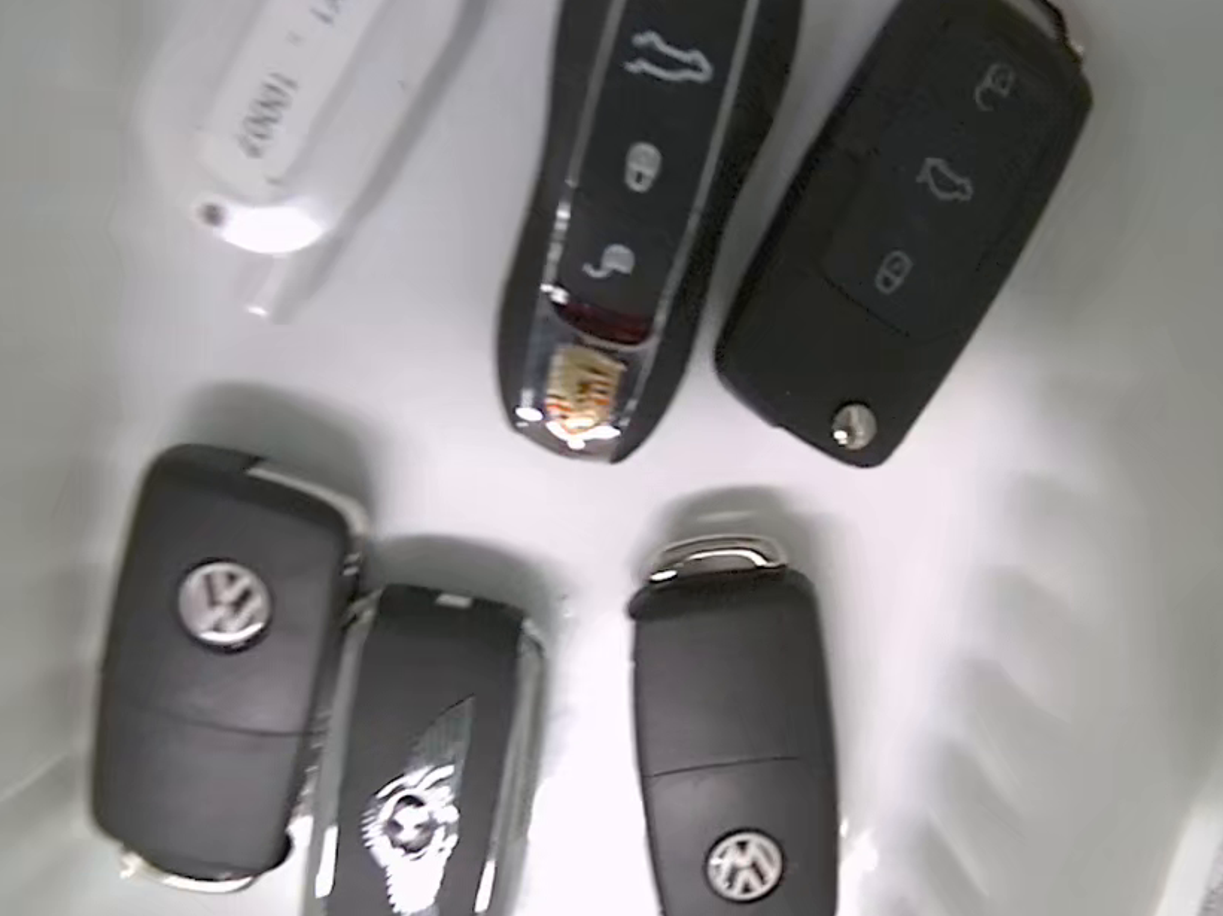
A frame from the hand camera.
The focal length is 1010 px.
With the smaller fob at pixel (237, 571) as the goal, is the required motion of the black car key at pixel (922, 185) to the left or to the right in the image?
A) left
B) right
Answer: A) left
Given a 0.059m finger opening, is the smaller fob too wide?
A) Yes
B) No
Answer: B) No
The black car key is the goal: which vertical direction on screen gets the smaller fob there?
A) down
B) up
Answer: B) up
